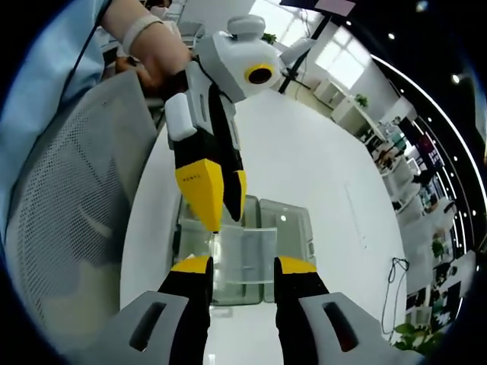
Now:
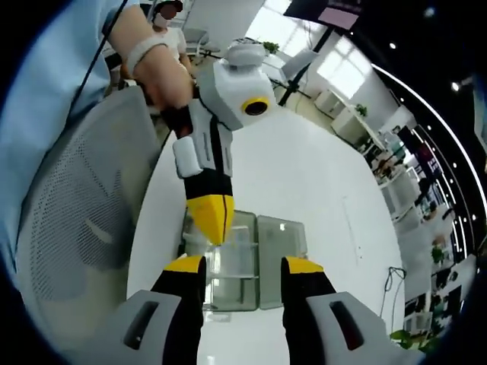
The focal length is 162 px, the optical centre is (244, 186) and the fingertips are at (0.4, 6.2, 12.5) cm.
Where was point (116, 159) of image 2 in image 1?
[110, 144]
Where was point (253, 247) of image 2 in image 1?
[256, 234]
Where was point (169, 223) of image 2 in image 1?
[164, 212]
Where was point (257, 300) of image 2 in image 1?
[261, 293]
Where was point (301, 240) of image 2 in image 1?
[306, 227]
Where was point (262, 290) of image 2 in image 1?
[266, 282]
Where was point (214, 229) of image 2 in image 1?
[211, 206]
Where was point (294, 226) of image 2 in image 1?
[297, 212]
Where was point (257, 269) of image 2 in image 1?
[260, 258]
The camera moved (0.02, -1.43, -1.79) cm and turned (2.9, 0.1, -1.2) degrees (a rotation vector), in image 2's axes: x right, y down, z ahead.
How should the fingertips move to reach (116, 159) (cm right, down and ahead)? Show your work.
In image 1: (110, 144)
Lens distortion: too large to triangulate
Depth ≈ 20.2 cm
Right of the camera ≈ -21.0 cm
Down from the camera ≈ -4.5 cm
From the fingertips = (right, down, depth) − fingertips = (-21.0, -4.5, 20.2) − (0.4, 6.2, 12.5) = (-21.4, -10.7, 7.7) cm
Would the fingertips close on that exact spot? no
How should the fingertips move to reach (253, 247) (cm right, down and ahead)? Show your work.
In image 1: (256, 234)
Lens distortion: small
Without the rotation = (256, 234) rotated by (-2.9, -0.1, 1.2) degrees = (255, 243)
Parallax in y = 243 − 247 = -4 px, too small to triangulate
Depth ≈ 24.7 cm
Right of the camera ≈ 1.5 cm
Down from the camera ≈ 9.9 cm
From the fingertips = (right, down, depth) − fingertips = (1.5, 9.9, 24.7) − (0.4, 6.2, 12.5) = (1.1, 3.7, 12.2) cm
Would the fingertips close on that exact spot? no
